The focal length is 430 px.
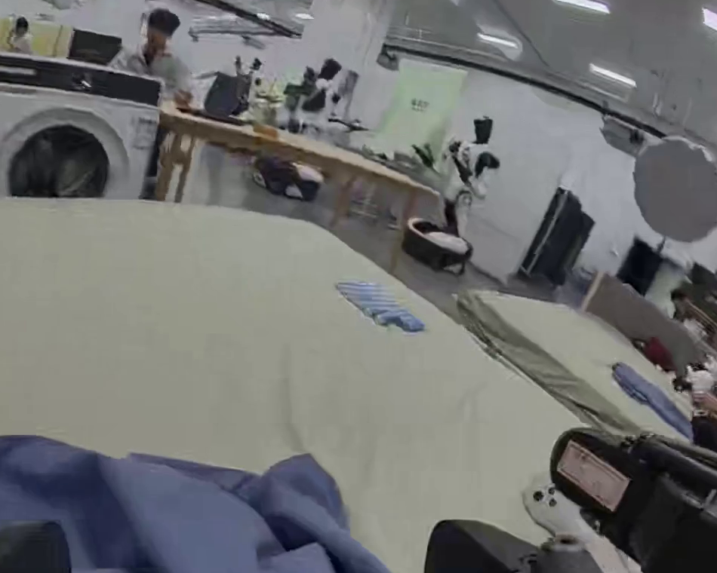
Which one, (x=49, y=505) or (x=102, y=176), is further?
(x=102, y=176)

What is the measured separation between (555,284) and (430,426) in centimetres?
722.5

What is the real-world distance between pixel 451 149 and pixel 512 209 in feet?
3.474

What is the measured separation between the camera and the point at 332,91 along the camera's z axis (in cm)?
430.3

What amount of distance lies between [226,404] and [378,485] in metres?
0.185

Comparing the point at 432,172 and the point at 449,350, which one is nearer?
the point at 449,350

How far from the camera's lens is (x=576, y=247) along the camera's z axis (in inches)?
273.29

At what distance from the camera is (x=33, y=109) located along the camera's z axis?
0.960 m

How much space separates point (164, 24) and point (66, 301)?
98.19 inches

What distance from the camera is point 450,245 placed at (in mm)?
4234

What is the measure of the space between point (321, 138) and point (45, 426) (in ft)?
15.156

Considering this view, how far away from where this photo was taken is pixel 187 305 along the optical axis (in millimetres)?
572

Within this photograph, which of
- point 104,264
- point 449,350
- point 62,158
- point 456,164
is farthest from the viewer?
point 456,164

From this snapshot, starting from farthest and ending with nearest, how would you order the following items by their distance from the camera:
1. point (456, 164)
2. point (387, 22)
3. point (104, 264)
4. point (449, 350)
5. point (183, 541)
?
point (387, 22)
point (456, 164)
point (449, 350)
point (104, 264)
point (183, 541)

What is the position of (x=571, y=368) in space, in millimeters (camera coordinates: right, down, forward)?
(867, 298, 1603)

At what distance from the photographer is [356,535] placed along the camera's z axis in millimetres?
352

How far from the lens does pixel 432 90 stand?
16.834 feet

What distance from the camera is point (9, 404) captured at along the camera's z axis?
28.1cm

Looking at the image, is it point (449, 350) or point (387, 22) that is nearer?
point (449, 350)

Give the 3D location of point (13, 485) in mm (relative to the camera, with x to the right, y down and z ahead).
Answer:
(-247, 148, 219)

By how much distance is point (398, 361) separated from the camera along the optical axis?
70.5cm

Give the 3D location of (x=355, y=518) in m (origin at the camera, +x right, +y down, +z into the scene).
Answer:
(0.007, 0.218, 0.372)

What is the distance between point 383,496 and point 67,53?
8.364m
